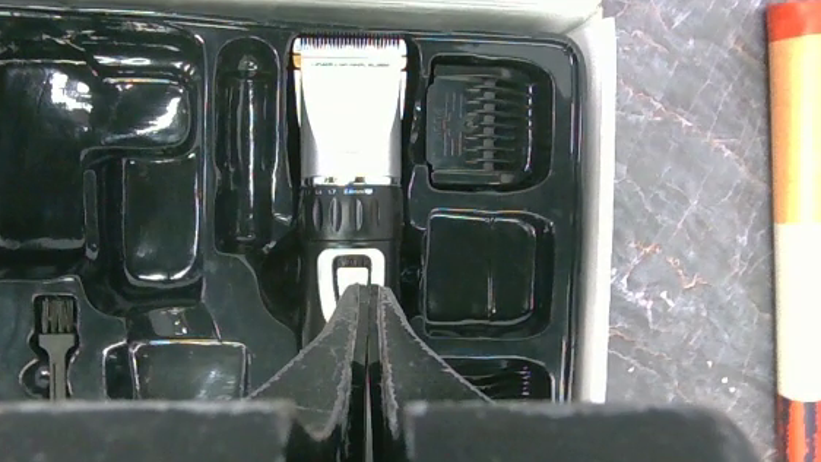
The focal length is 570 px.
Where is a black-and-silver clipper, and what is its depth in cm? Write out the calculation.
Pixel: (348, 76)
Endpoints: (301, 191), (400, 188)
Span in the image = sqrt((400 - 301)**2 + (191 - 188)**2) = 99 px
True span ~ 3.9 cm
Distance from the camera = focal length * true span / span in the image = 570 * 3.9 / 99 = 22.5 cm
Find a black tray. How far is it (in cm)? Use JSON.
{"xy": [105, 154], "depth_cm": 24.4}
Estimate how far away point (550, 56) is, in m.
0.225
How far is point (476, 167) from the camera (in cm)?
23.2
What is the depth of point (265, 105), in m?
0.218
